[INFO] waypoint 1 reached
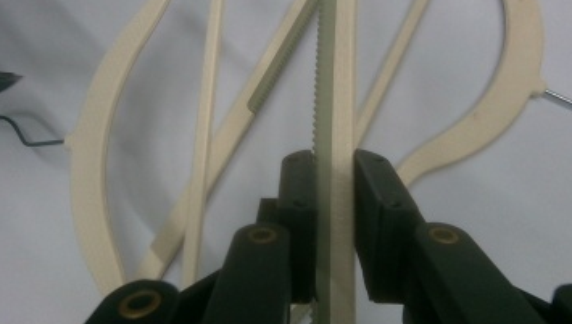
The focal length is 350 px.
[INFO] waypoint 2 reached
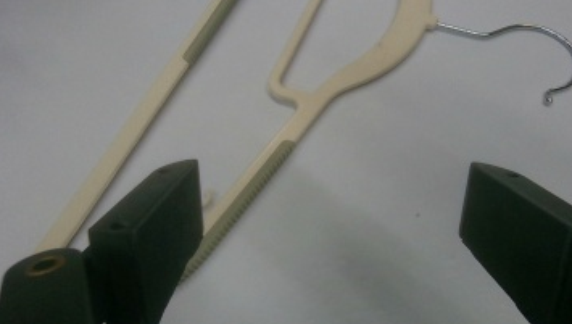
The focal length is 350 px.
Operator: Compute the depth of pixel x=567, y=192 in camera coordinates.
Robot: 0.153m.
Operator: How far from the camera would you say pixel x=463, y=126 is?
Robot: 0.171m.
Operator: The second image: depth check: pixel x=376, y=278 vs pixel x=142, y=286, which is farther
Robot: Pixel x=376, y=278.
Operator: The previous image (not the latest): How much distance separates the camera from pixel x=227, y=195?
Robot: 0.174m.
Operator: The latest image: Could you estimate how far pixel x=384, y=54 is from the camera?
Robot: 0.193m.
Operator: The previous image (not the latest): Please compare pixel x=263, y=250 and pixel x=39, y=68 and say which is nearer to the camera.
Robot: Pixel x=263, y=250.
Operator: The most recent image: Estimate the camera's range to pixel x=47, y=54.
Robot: 0.216m.
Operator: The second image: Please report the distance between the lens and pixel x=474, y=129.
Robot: 0.170m.
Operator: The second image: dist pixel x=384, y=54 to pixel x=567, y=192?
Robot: 0.111m.
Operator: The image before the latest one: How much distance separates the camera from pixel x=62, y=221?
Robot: 0.179m.
